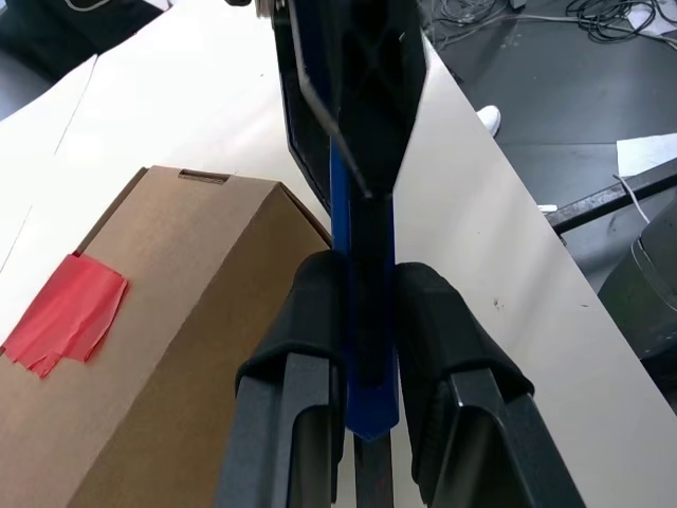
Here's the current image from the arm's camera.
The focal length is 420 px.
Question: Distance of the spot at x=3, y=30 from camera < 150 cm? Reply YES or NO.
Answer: YES

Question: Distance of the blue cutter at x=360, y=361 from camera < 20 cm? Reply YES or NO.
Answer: YES

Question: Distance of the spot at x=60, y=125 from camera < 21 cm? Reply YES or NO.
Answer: NO

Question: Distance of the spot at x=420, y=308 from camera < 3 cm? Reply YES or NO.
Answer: NO

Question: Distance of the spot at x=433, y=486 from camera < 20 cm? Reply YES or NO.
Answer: YES

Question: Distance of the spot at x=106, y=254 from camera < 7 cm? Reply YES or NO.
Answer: NO

